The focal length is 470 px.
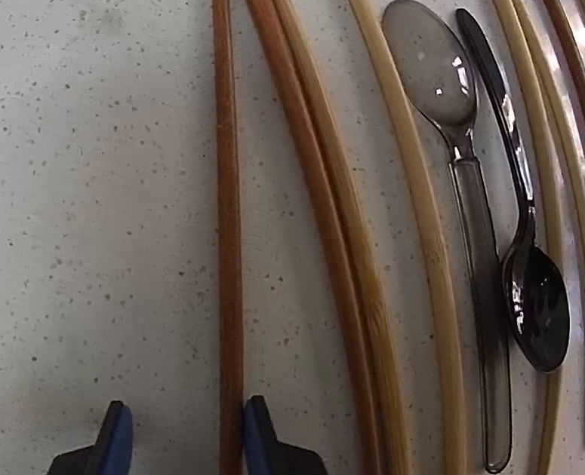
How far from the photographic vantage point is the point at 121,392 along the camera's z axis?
0.385ft

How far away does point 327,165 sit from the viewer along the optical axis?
0.434 ft

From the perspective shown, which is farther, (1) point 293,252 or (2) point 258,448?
(1) point 293,252

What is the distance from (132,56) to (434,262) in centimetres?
10.9

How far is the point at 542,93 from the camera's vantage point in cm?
16.0

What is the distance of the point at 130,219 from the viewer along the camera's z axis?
12.2 cm

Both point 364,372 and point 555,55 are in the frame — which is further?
point 555,55

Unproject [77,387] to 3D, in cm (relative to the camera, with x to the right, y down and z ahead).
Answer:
(-5.9, 4.2, 11.4)

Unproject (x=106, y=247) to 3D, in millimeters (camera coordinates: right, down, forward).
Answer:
(-51, 2, 120)

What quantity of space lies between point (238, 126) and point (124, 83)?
0.036 metres

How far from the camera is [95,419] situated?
0.115 meters

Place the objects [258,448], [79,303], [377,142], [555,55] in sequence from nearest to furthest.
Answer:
1. [258,448]
2. [79,303]
3. [377,142]
4. [555,55]

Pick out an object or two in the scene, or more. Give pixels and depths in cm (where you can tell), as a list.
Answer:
- black spoon (528, 252): 14.1 cm
- clear grey spoon (448, 101)
- dark brown chopstick (227, 252): 12.5 cm

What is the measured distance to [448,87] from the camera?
0.145 meters

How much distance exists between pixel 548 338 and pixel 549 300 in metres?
0.012

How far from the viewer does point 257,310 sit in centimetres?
12.7

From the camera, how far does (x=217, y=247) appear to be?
0.415 feet

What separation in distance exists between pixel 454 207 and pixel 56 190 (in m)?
0.121
